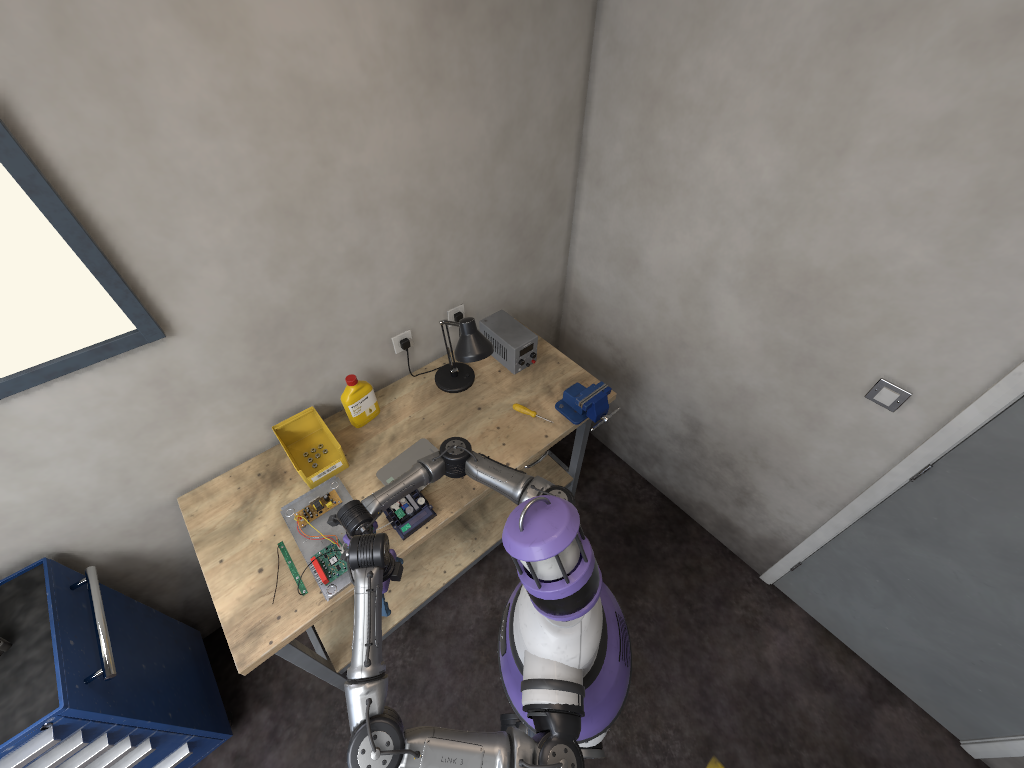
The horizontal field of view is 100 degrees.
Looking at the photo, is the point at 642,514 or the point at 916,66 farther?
the point at 642,514

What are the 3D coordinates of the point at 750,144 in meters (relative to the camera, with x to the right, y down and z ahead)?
(0.711, -0.714, 1.285)

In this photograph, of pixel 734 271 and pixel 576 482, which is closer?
pixel 734 271

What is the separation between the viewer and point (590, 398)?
1592 mm

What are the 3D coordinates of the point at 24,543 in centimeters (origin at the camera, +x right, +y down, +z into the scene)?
(-137.6, 45.0, 121.6)

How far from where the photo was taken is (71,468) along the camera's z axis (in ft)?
3.89

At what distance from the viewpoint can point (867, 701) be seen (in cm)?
181.2

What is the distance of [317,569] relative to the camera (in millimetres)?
1254

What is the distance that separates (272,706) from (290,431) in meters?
1.21

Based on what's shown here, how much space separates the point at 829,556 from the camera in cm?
178.2

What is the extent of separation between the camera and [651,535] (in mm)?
2294

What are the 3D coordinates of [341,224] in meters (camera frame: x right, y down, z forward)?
(-0.511, -0.478, 1.291)

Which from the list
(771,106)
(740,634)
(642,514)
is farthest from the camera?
(642,514)

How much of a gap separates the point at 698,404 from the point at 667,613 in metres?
1.00

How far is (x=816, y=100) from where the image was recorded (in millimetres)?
1121

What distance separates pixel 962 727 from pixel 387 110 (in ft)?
9.89

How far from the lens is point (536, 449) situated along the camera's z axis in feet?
5.21

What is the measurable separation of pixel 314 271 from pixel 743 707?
235.8 centimetres

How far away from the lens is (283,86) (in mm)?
1014

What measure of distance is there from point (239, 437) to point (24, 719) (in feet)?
2.59

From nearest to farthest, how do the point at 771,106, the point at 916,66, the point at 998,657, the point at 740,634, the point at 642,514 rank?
the point at 916,66
the point at 771,106
the point at 998,657
the point at 740,634
the point at 642,514

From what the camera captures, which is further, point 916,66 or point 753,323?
point 753,323

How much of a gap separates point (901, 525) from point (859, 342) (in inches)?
27.54
